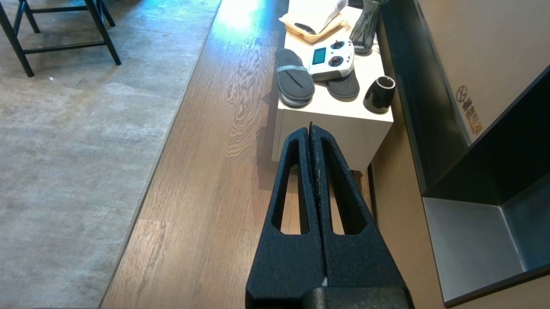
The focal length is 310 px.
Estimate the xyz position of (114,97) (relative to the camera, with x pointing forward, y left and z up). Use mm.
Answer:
(1488, 786, 282)

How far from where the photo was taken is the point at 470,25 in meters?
0.75

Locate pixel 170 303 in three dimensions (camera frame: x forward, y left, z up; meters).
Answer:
(1.005, 0.343, -0.488)

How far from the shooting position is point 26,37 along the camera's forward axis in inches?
65.76

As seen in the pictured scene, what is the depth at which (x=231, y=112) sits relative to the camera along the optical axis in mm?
1512

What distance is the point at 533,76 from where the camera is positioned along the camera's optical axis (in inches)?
22.85

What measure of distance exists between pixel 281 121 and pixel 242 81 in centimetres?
68.5

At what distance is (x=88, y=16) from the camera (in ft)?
5.99

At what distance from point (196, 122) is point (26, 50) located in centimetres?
87.5

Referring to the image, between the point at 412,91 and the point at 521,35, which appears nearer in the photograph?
the point at 521,35

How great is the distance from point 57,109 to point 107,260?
799mm

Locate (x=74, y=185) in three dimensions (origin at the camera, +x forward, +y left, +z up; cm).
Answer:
(120.4, 79.0, -12.1)

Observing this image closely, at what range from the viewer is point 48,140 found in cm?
131.2

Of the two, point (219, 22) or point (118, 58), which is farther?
point (219, 22)

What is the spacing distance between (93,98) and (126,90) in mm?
155

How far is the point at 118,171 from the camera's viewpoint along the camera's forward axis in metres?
1.26

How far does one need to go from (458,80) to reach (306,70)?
488mm

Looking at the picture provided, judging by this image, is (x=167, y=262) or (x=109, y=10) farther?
(x=109, y=10)

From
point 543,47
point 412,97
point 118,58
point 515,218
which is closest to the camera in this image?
point 543,47

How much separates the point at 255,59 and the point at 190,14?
597mm

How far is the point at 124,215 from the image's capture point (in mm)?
1156

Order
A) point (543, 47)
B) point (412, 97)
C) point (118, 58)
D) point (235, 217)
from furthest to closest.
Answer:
point (118, 58) > point (235, 217) > point (412, 97) > point (543, 47)

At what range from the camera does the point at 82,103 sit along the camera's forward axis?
1444 mm
